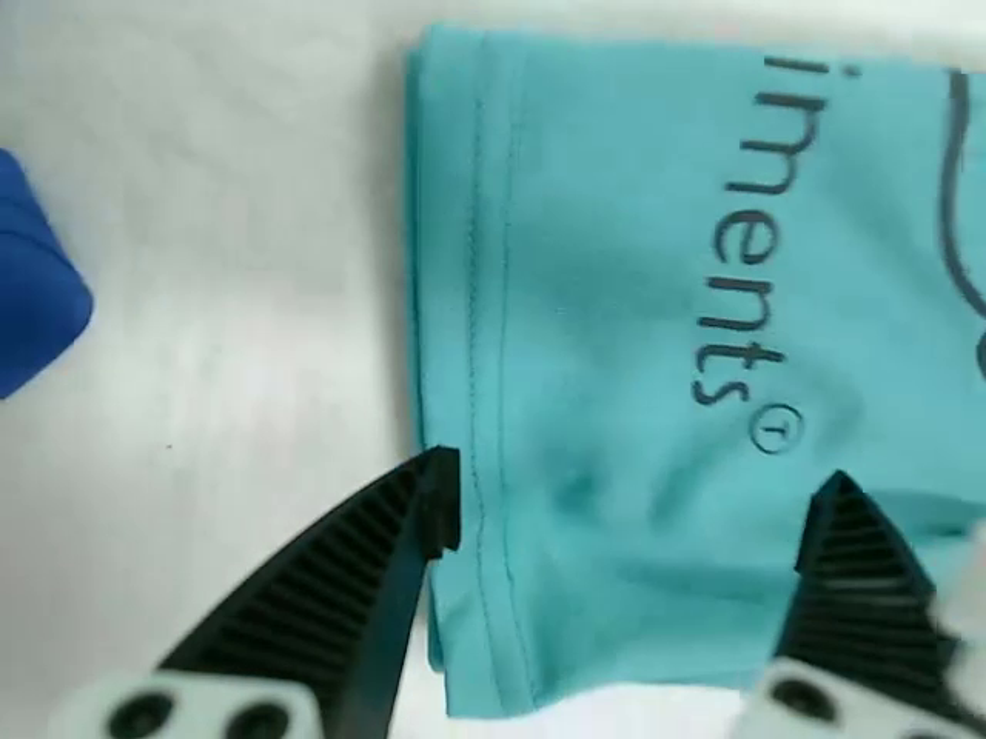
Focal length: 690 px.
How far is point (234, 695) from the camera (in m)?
0.073
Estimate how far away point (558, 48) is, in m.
0.130
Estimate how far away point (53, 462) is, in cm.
16.0
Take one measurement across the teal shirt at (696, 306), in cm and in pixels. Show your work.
Real span ≈ 15.2 cm
Edges: (696, 46), (696, 684)
Span in pixels = 684 - 46 = 638 px
